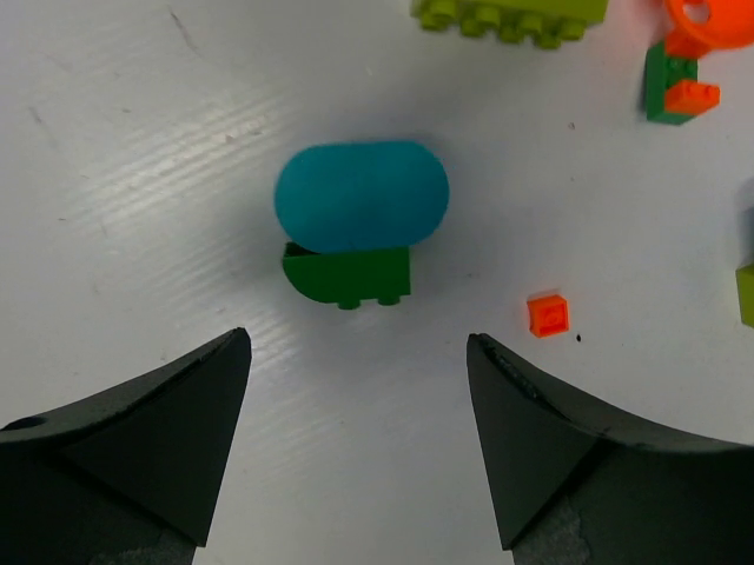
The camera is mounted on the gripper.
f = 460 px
1. Say how far the tool tip is from the green brick at 745,276. Reply in plain English.
It's 206mm.
2. Moving forward 60mm along where it's aimed, does the hand stay short of the teal oval lego at 346,197? Write 1 for yes and 0 for no.
0
3. Relative to my fingertips, how far to the side is the teal oval lego at 346,197? Reply in plain English.
Probably 5mm left.
